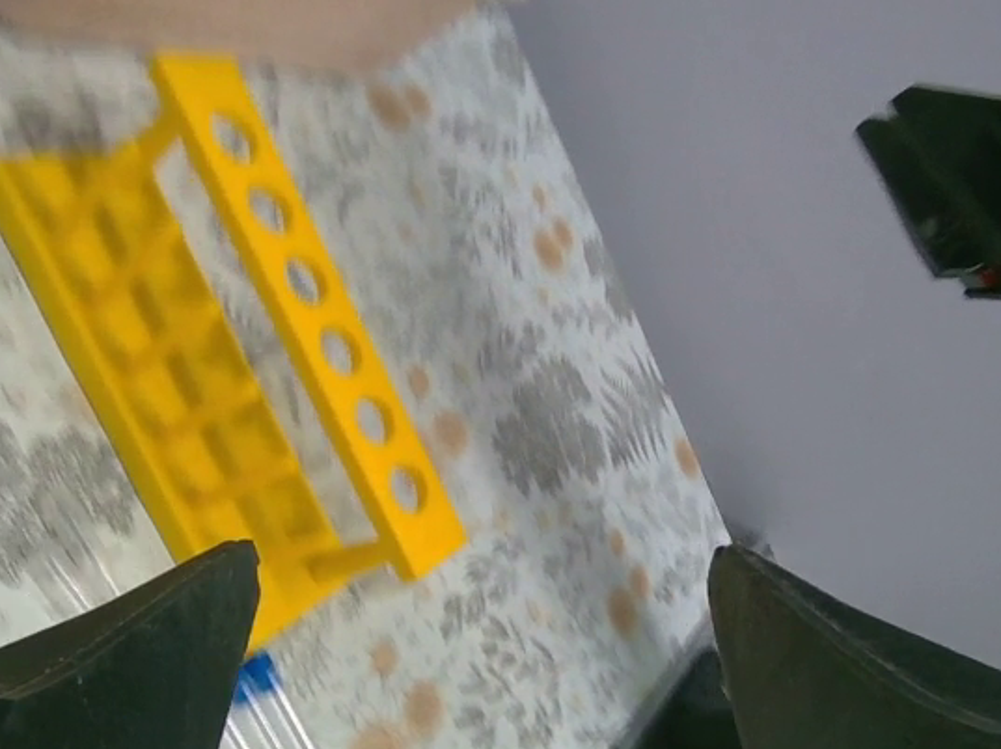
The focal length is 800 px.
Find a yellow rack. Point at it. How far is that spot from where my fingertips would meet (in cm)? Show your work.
Where the fingertips would meet: pixel (484, 556), depth ~ 14.9 cm
Yellow rack: pixel (77, 205), depth ~ 34.8 cm
Ahead = object depth - fingertip depth = 34.8 - 14.9 = 19.9 cm
Right of the fingertips ~ -18.1 cm
Down from the fingertips ~ -12.8 cm
Total distance = sqrt(ahead**2 + right**2 + down**2) = sqrt(19.9**2 + (-18.1)**2 + (-12.8)**2) = 29.8 cm
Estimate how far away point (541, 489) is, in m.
0.573
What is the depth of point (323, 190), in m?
0.496
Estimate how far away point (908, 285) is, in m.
0.715
